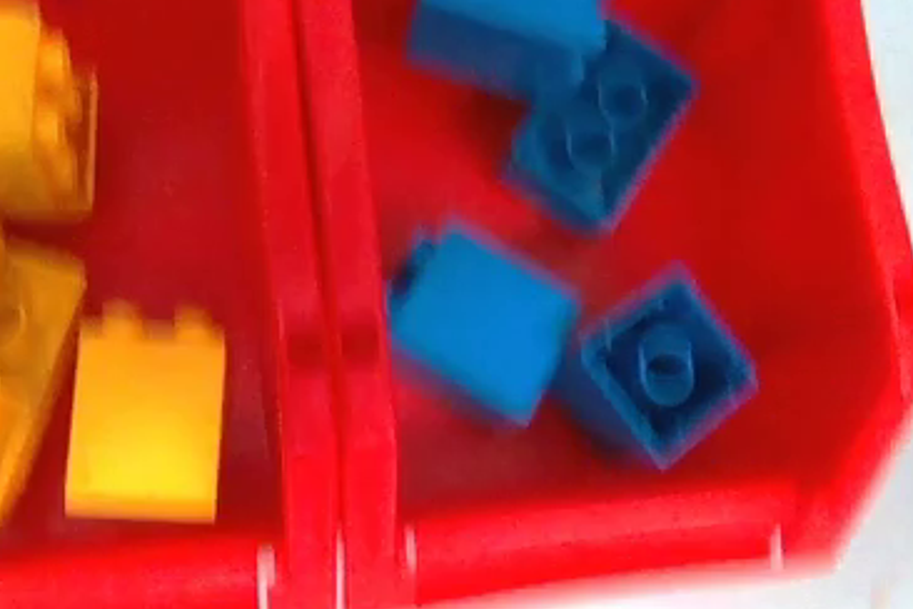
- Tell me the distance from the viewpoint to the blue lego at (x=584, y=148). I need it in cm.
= 25.2
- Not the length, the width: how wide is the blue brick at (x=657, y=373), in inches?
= 1.6
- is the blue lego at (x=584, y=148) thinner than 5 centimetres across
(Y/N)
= Y
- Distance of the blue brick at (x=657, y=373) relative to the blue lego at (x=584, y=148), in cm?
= 6.4
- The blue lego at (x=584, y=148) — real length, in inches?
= 2.0
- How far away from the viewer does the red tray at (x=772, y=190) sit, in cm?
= 23.3
